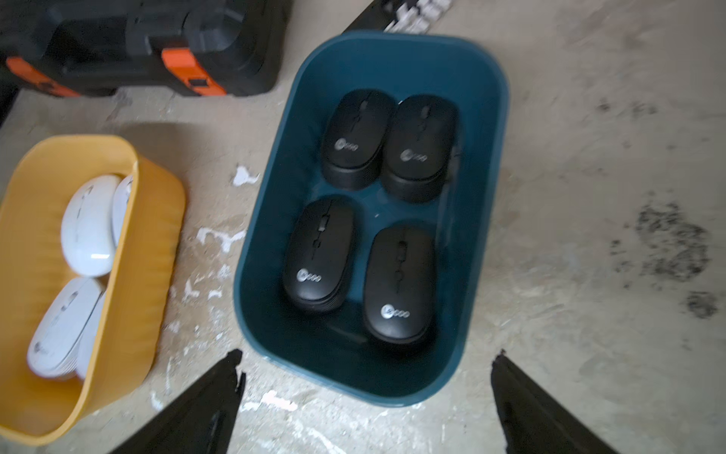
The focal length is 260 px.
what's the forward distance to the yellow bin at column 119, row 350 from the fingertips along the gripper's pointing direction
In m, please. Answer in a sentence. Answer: The approach depth from the fingertips to the yellow bin at column 119, row 350 is about 0.089 metres.
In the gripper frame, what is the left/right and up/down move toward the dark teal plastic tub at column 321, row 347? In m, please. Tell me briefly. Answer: Move 0.032 metres to the left and 0.084 metres down.
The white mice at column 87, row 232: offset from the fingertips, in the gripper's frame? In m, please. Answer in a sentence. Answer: Move 0.295 metres to the left, 0.039 metres down and 0.176 metres forward.
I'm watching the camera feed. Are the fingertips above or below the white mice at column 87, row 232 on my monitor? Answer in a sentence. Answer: The fingertips appear below the white mice at column 87, row 232 in the picture.
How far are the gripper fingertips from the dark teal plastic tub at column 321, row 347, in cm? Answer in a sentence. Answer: The dark teal plastic tub at column 321, row 347 lies roughly 11.9 centimetres from the fingertips.
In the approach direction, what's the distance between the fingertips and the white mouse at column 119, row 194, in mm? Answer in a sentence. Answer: Looking down the gripper's axis, the fingertips are behind the white mouse at column 119, row 194 by 196 millimetres.
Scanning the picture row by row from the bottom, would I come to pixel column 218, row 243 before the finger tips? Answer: No.
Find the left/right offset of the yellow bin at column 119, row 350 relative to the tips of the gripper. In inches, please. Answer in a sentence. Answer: Compared with the fingertips, the yellow bin at column 119, row 350 sits off to the side by 8.3 inches to the left.
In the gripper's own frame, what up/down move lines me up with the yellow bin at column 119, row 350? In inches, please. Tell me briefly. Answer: Shift 4.0 inches down.
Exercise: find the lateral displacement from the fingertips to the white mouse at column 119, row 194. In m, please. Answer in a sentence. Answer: Measured left/right from the fingertips, the white mouse at column 119, row 194 sits 0.264 metres to the left.
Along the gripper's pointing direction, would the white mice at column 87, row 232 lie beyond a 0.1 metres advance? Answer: Yes
